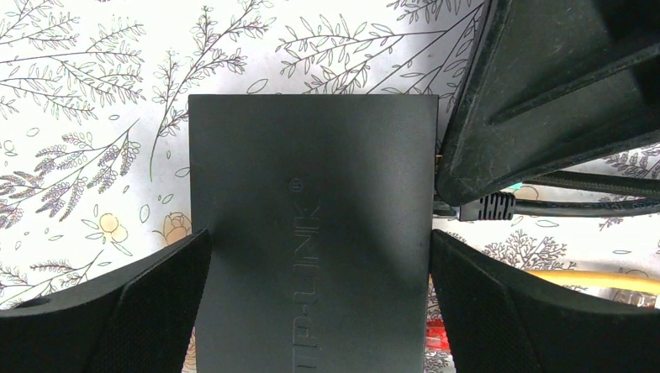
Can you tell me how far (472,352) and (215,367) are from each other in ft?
0.36

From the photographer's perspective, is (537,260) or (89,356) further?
(537,260)

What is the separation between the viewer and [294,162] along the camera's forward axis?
0.473ft

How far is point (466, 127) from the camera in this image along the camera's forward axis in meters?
0.12

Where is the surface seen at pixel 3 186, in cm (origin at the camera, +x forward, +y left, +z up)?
(19.0, 17.5, 0.0)

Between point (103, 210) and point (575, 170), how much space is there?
0.741ft

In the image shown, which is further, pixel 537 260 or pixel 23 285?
pixel 23 285

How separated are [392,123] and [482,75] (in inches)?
1.41

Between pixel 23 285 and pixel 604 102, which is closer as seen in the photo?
pixel 604 102

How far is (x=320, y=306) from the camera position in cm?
14.8

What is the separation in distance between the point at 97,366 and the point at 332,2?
0.508ft

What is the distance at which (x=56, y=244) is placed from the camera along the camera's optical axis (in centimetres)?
19.0

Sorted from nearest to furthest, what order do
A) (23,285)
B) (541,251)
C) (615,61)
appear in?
(615,61)
(541,251)
(23,285)

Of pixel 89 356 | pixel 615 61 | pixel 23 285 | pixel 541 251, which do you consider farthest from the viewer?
pixel 23 285

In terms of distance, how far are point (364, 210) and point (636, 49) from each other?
9.3 centimetres

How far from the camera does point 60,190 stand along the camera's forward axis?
186 mm

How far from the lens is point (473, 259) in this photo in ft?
0.35

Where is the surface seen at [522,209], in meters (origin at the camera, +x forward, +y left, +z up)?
(0.158, -0.084, -0.010)

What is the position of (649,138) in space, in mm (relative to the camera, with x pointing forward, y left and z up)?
(100, -89, 13)

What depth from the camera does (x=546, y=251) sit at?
0.16 m

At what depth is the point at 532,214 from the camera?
15.8 cm

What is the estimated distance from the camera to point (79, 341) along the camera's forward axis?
0.219ft

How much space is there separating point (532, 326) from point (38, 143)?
0.23 m
